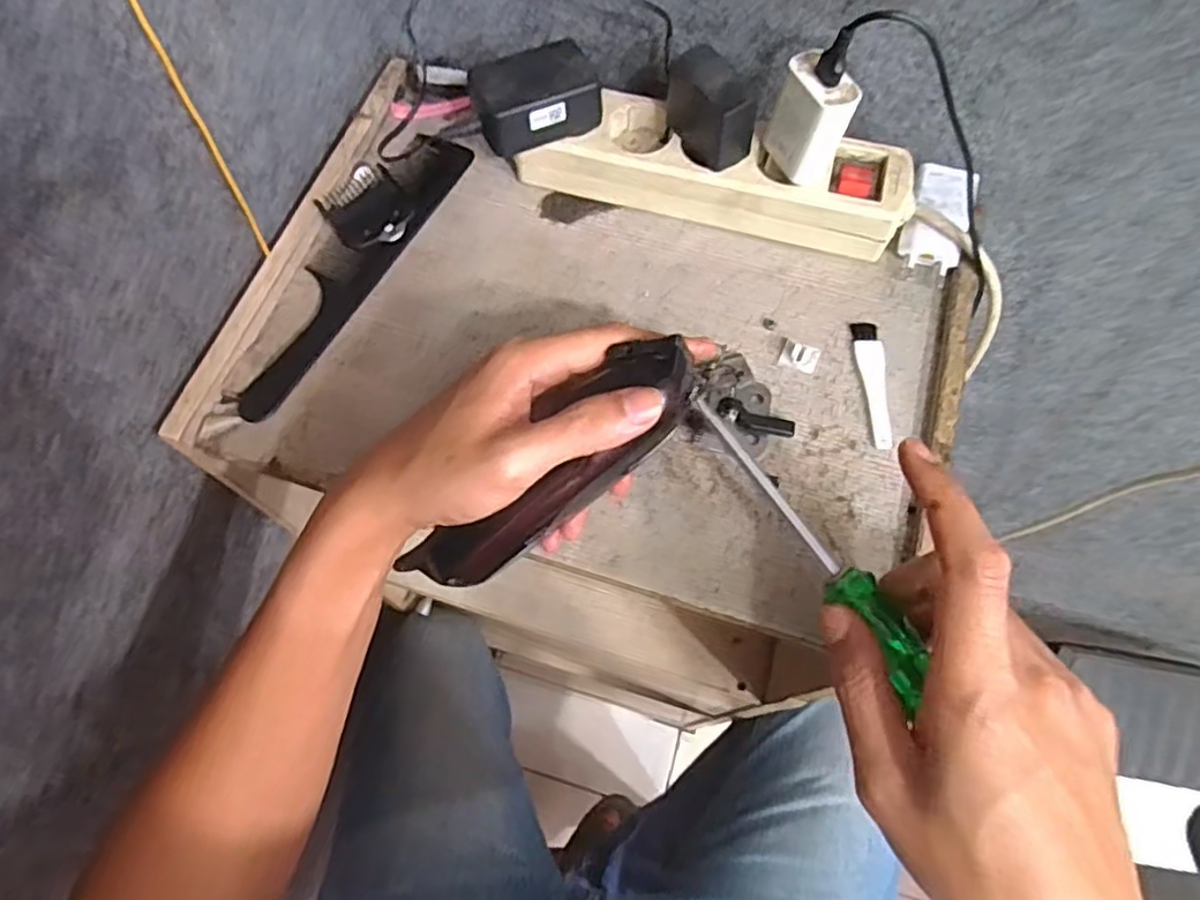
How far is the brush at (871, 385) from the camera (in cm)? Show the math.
Opposite edges: (864, 322), (882, 450)
Actual span across the line of sight ≈ 7.2 cm
Span in pixels = √((882 - 864)² + (450 - 322)²) = 129 px
Focal length ≈ 700 px
Depth = focal length · actual span / span in pixels = 700 · 7.2 / 129 = 39.1 cm
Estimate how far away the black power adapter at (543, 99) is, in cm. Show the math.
Opposite edges: (477, 115), (598, 74)
Actual span across the line of sight ≈ 7.3 cm
Span in pixels = √((598 - 477)² + (115 - 74)²) = 128 px
Depth = focal length · actual span / span in pixels = 700 · 7.3 / 128 = 39.9 cm
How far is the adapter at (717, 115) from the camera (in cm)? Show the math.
Opposite edges: (710, 45), (710, 170)
Actual span across the line of sight ≈ 7.0 cm
Span in pixels = 170 - 45 = 125 px
Depth = focal length · actual span / span in pixels = 700 · 7.0 / 125 = 39.2 cm
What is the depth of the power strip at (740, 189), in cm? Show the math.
Opposite edges: (525, 151), (902, 225)
Actual span across the line of sight ≈ 23.2 cm
Span in pixels = √((902 - 525)² + (225 - 151)²) = 384 px
Depth = focal length · actual span / span in pixels = 700 · 23.2 / 384 = 42.3 cm
